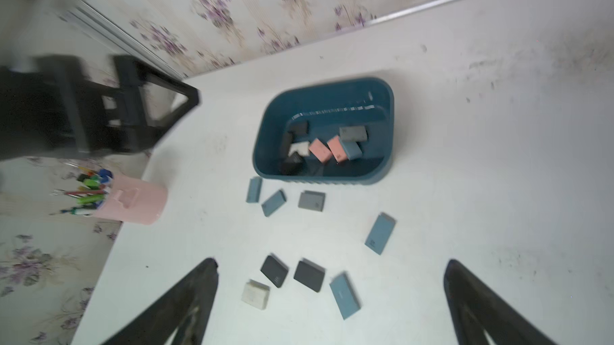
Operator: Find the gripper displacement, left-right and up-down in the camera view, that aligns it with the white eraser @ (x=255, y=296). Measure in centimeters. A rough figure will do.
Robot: 11cm to the left, then 28cm down
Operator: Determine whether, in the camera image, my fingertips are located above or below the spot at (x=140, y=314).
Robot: above
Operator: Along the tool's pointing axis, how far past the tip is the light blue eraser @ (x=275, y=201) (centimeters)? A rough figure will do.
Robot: 26cm
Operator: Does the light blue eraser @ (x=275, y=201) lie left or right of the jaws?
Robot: left
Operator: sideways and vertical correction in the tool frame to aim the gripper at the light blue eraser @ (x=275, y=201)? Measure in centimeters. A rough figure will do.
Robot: 10cm to the left, then 19cm down
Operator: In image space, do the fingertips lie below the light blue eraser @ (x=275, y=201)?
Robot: yes
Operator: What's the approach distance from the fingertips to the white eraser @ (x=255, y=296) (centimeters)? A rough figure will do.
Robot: 16cm
